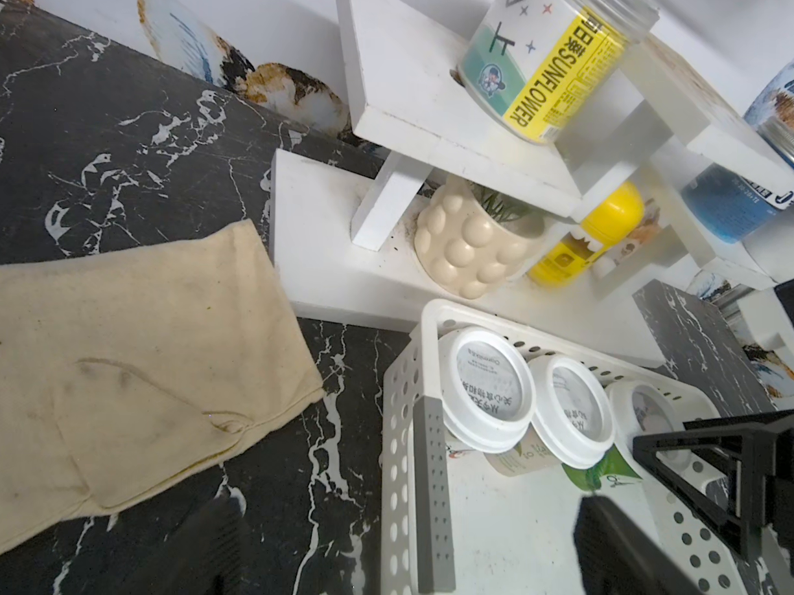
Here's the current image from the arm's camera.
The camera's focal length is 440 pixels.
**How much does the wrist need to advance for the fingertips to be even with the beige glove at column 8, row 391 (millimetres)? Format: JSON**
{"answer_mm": 88}

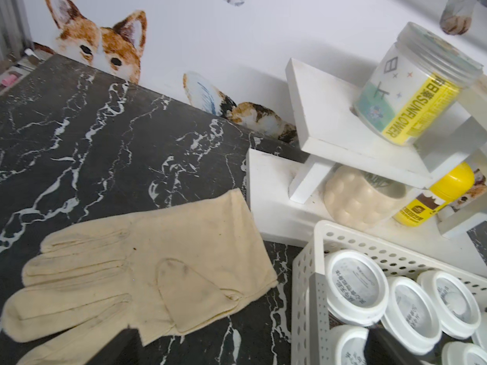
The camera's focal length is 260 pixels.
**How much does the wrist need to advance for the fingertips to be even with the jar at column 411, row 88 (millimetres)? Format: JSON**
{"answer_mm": 201}

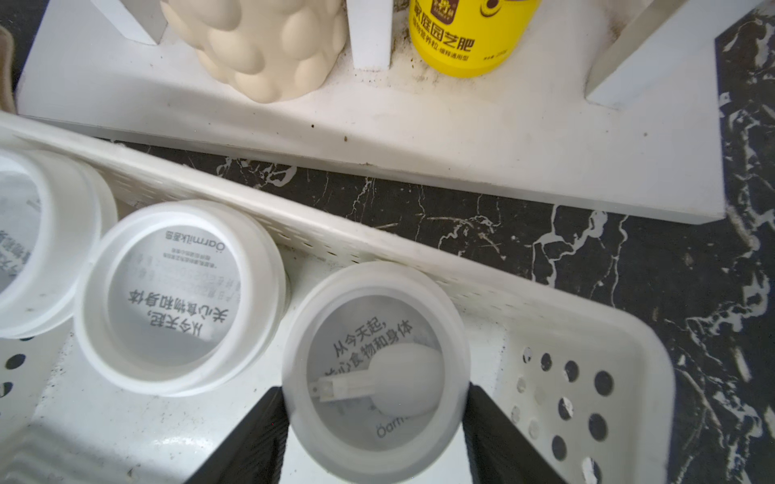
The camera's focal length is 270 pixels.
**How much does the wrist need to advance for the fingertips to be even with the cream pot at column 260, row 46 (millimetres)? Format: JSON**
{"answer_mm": 103}

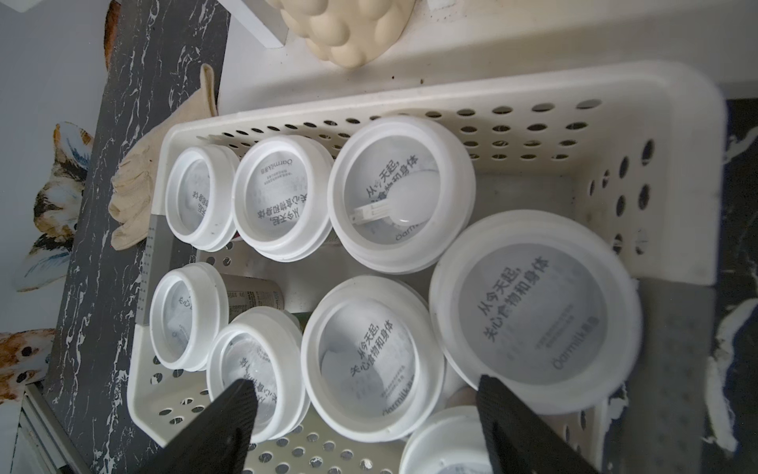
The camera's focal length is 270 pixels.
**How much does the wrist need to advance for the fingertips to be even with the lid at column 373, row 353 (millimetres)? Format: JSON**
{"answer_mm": 28}

